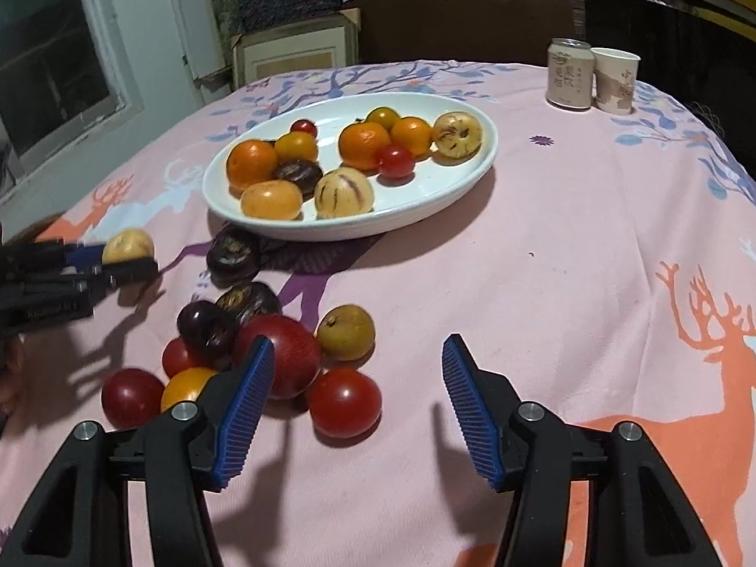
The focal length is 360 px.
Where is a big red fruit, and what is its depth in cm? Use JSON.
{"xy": [285, 355], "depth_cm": 14.3}
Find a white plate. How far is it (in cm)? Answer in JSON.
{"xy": [474, 178], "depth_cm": 21.6}
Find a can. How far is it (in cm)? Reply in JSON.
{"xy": [568, 75], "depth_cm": 35.7}
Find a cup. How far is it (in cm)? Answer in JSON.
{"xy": [615, 81], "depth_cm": 33.6}
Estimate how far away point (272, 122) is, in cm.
37.4
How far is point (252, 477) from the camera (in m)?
0.130
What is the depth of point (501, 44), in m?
1.070
